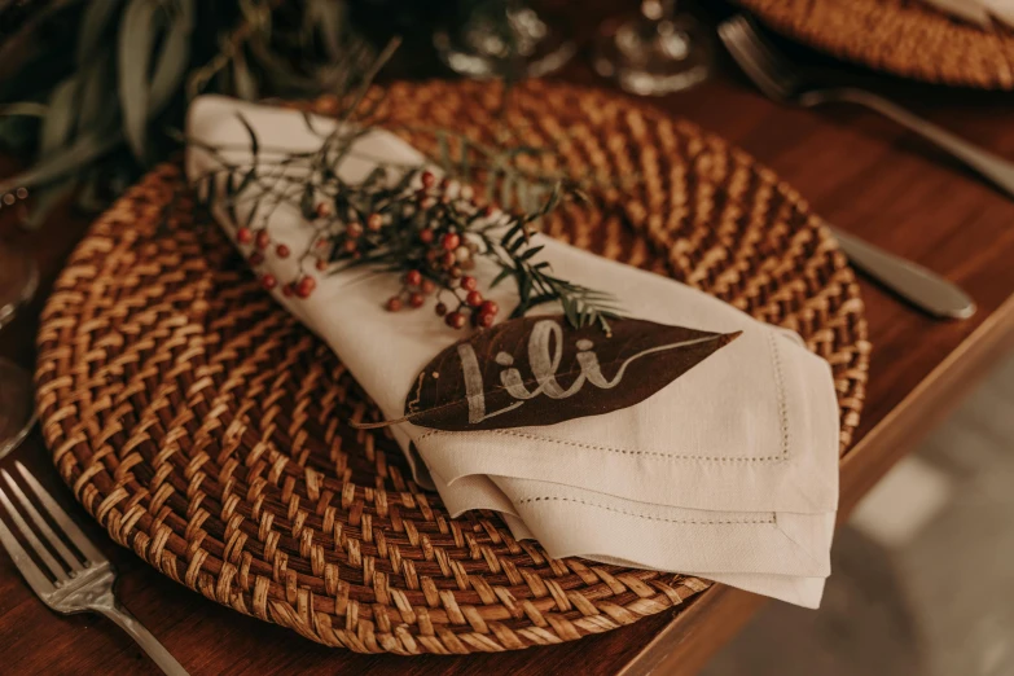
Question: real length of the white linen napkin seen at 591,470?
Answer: ~27.7 cm

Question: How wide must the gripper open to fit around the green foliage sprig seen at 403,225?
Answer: ~7.7 cm

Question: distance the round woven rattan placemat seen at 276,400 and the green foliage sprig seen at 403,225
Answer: ~9.0 cm

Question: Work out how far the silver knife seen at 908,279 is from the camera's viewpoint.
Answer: ~59.0 cm

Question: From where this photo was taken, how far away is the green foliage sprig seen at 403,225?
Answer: ~54.5 cm

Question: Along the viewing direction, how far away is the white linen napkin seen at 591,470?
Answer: ~47.5 cm

